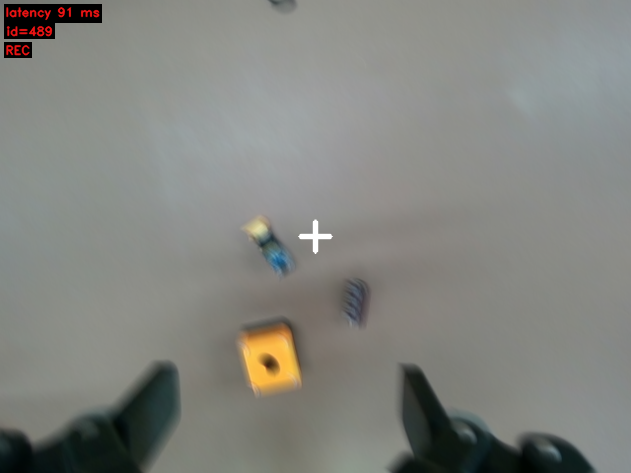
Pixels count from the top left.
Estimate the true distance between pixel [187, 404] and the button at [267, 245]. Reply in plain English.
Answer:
The straight-line distance between pixel [187, 404] and the button at [267, 245] is 0.307 meters.
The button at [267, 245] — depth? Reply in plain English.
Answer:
The picture puts the button at [267, 245] at a depth of 0.568 meters.
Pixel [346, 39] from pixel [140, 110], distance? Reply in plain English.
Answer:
From pixel [346, 39] to pixel [140, 110] it is 0.318 meters.
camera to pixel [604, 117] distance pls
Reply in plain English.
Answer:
Measured from the camera, pixel [604, 117] is 0.599 meters away.
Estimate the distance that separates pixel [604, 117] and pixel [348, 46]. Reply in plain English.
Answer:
Between pixel [604, 117] and pixel [348, 46], the distance is 0.422 meters.
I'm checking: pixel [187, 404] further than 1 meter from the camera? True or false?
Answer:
false
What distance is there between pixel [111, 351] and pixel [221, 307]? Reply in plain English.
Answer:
Pixel [111, 351] and pixel [221, 307] are 0.190 meters apart.
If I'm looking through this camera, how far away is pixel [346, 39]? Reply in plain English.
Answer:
Seen from the camera, pixel [346, 39] lies at a depth of 0.556 meters.
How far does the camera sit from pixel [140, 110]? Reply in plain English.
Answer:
Pixel [140, 110] has a depth from the camera of 0.553 meters.
